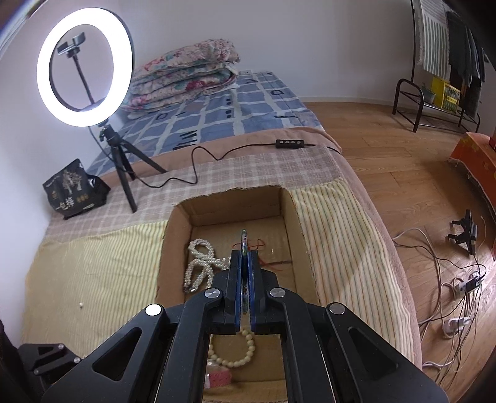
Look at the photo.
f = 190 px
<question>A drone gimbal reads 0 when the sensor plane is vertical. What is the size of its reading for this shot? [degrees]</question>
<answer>47°</answer>
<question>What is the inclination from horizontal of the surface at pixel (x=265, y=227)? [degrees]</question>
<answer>2°</answer>
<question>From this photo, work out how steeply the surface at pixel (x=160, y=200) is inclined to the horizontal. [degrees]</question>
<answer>0°</answer>
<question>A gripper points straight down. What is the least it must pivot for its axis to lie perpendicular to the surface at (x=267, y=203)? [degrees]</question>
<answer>80°</answer>
